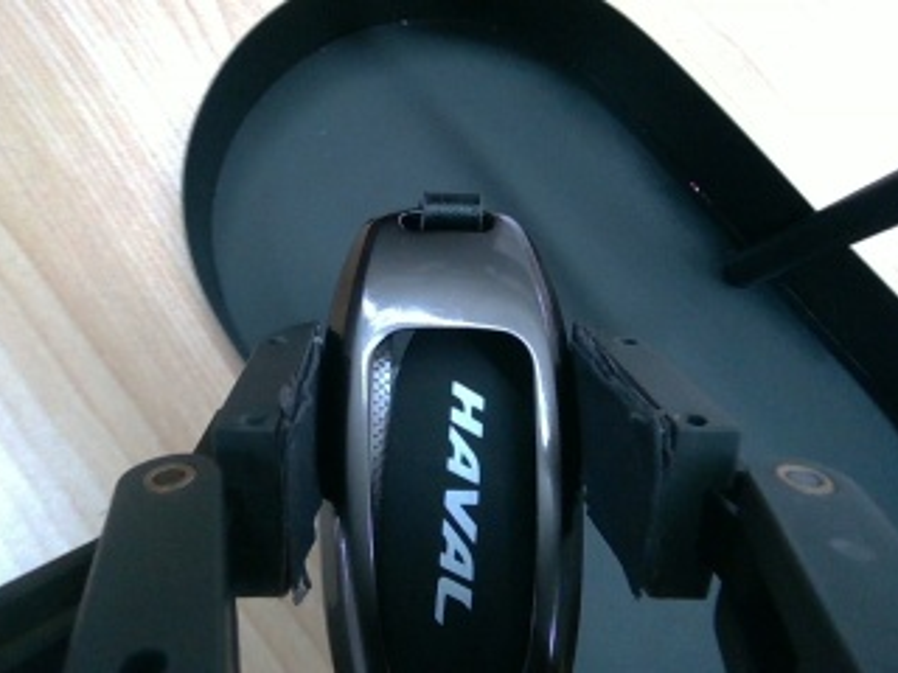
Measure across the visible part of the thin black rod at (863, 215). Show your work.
Real size ≈ 1.1 cm
Endpoints: (853, 195), (874, 235)
Size in the image = √((874 − 853)² + (235 − 195)²) = 45 px
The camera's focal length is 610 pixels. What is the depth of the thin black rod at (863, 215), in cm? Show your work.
Distance = focal length × real size / size in the image = 610 × 1.1 / 45 = 14.9 cm
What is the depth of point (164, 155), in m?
0.20
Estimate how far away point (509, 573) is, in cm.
8.2
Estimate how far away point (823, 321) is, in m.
0.19
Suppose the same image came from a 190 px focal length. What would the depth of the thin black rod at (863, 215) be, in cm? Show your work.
Distance = focal length × real size / size in the image = 190 × 1.1 / 45 = 4.6 cm
